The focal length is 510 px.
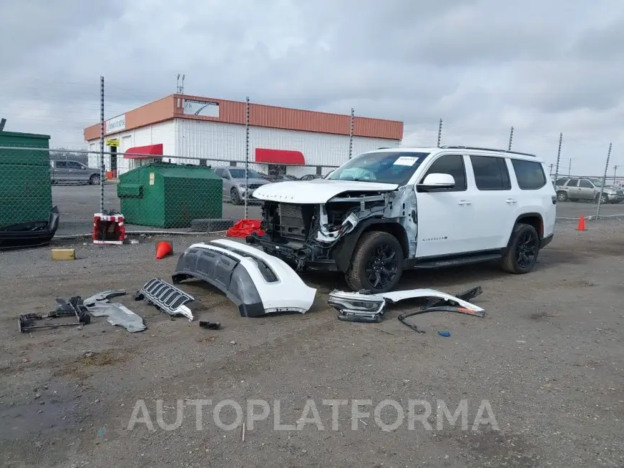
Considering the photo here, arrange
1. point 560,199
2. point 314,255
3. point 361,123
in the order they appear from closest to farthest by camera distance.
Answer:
point 314,255
point 560,199
point 361,123

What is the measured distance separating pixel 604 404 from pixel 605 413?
16 centimetres

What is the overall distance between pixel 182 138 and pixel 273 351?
32.4m

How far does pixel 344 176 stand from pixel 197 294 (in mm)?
2617

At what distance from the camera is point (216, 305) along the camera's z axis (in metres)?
5.70

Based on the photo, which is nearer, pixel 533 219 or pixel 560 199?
pixel 533 219

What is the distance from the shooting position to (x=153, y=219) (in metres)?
11.4

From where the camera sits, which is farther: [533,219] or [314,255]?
[533,219]

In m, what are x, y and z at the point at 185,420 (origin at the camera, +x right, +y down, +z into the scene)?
(-0.80, 1.18, 3.27)

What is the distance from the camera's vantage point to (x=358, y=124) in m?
42.6

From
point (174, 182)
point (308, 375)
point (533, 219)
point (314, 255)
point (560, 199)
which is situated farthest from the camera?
point (560, 199)

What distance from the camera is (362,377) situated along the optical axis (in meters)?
3.97

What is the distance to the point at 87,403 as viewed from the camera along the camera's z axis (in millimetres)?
3448

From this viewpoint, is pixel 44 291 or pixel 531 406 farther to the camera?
pixel 44 291

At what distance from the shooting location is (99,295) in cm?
575

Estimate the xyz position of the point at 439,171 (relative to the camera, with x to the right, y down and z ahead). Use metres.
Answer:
(1.70, -0.83, 6.83)

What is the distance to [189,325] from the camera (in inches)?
198

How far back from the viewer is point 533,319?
224 inches

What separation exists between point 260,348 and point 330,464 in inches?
69.2

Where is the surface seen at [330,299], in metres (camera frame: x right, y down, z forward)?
(0.20, 0.70, 5.53)

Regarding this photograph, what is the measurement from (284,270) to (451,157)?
119 inches

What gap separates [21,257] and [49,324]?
3648mm

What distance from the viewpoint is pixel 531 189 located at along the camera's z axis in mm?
8139
